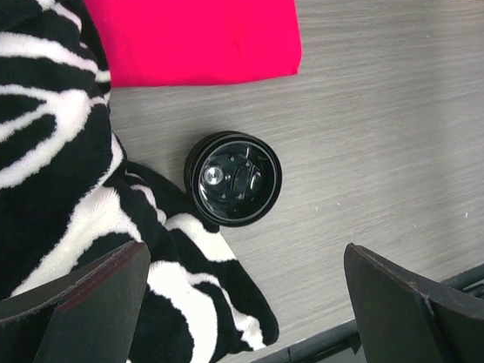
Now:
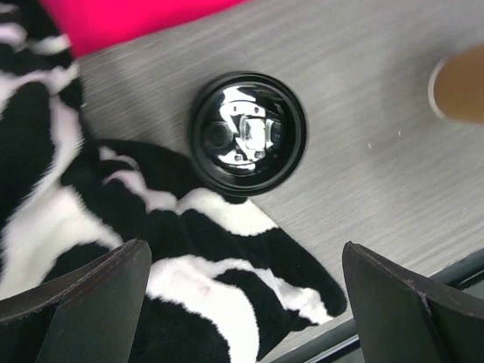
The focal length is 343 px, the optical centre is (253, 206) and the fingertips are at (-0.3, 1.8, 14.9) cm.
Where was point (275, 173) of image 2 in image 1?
[249, 213]
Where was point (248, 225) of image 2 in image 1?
[215, 253]
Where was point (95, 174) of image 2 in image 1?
[126, 183]
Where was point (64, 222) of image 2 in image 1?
[106, 214]
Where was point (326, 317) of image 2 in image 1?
[261, 344]
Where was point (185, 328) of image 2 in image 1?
[169, 319]
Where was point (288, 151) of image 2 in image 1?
[264, 198]
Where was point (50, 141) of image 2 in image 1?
[110, 151]
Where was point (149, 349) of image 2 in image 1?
[138, 332]
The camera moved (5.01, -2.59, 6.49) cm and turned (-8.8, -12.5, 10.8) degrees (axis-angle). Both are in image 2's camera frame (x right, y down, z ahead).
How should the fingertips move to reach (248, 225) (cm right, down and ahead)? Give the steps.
Same point in image 1: (215, 253)
Lens distortion: small
With the camera's turn undone = (215, 253) rotated by (8.8, 12.5, -10.8) degrees = (294, 199)
Disparity in x = 294 - 248 = 46 px
Pixels from centre = 294 - 253 = 41 px
Depth = (focal length * move right - pixels from centre * move ahead) / disparity = (343 * 5.01 - 41 * 6.49) / 46 = (1718.43 - 266.09) / 46 = 1452.34 / 46 = 31.6 cm
Right of the camera = (x - centre x) * depth / focal length = (248 - 253) * 31.6 / 343 = -0.5 cm
Down from the camera = (y - centre y) * depth / focal length = (225 - 206) * 31.6 / 343 = 1.8 cm
From the fingertips = (right, down, depth) - fingertips = (-0.5, 1.8, 31.6) - (-0.3, 1.8, 14.9) = (-0.2, 0.0, 16.7) cm
Between the fingers? no
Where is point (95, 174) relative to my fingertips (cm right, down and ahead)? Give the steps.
Same point in image 1: (126, 183)
Lens distortion: small
With the camera's turn undone = (126, 183) rotated by (8.8, 12.5, -10.8) degrees = (197, 149)
Disparity in x = 197 - 95 = 102 px
Pixels from centre = 197 - 253 = -56 px
Depth = (focal length * move right - pixels from centre * move ahead) / disparity = (343 * 5.01 - (-56) * 6.49) / 102 = (1718.43 - (-363.44)) / 102 = 2081.87 / 102 = 20.4 cm
Right of the camera = (x - centre x) * depth / focal length = (95 - 253) * 20.4 / 343 = -9.4 cm
Down from the camera = (y - centre y) * depth / focal length = (174 - 206) * 20.4 / 343 = -1.9 cm
From the fingertips = (right, down, depth) - fingertips = (-9.4, -1.9, 20.4) - (-0.3, 1.8, 14.9) = (-9.1, -3.7, 5.5) cm
Between the fingers? no
